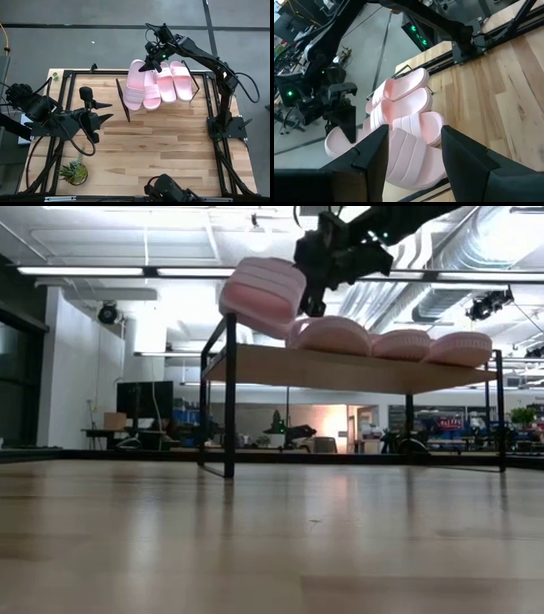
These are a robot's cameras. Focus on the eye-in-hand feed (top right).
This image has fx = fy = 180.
[request] What's the camera depth reading for the slides at (405,121)?
[A] 26.9 centimetres
[B] 45.3 centimetres
[C] 76.3 centimetres
[reply] B
[request] What is the depth separation between pixel (496,16) and pixel (353,61), the farther of the two?
[A] 347.9 centimetres
[B] 1330.4 centimetres
[C] 680.4 centimetres
[reply] A
[request] For this image, determine the depth of pixel (448,172).
[A] 23.2 centimetres
[B] 9.0 centimetres
[C] 14.4 centimetres
[reply] B
[request] Report the point-to-point distance between the slides at (405,121) and pixel (353,61).
[A] 225.4 centimetres
[B] 411.7 centimetres
[reply] B
[request] Depth to pixel (355,28), please.
[A] 3394.4 centimetres
[B] 1000.0 centimetres
[C] 1842.4 centimetres
[D] 542.8 centimetres
[reply] D
[request] Could you check which is nearer to the camera, pixel (333,95) or pixel (491,26)?
[A] pixel (333,95)
[B] pixel (491,26)
[reply] A
